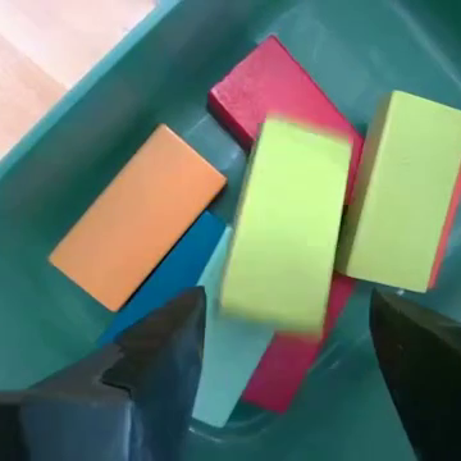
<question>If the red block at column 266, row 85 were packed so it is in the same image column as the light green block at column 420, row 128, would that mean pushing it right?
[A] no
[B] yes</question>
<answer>[B] yes</answer>
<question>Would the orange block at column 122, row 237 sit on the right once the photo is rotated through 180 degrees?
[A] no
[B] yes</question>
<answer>[B] yes</answer>
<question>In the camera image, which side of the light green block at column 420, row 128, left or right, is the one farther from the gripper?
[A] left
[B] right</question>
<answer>[B] right</answer>
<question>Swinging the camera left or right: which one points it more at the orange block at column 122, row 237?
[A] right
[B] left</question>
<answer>[B] left</answer>
